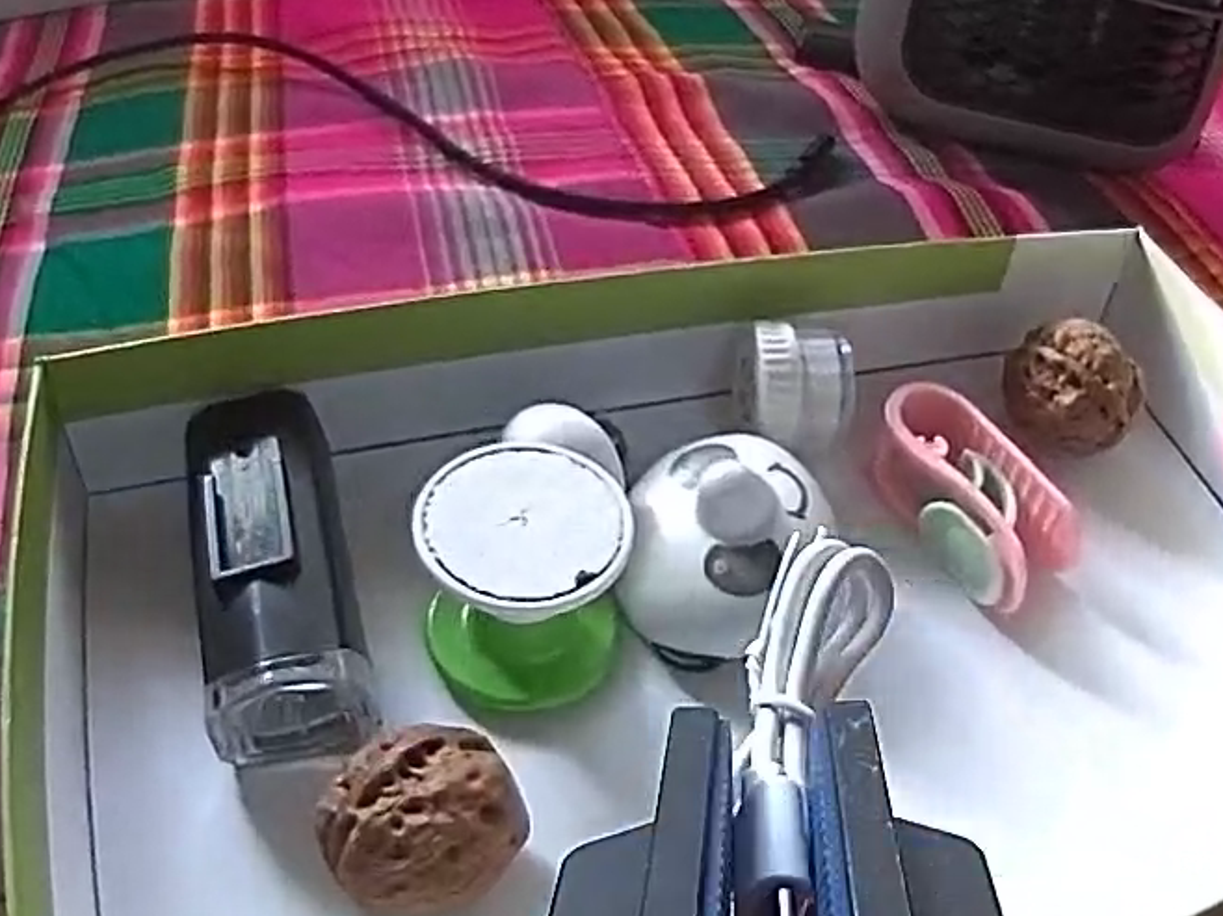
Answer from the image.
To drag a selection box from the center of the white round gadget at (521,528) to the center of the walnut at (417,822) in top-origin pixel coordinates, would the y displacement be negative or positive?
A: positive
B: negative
A
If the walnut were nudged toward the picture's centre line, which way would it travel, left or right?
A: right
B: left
A
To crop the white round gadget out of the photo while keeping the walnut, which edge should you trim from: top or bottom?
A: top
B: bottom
A
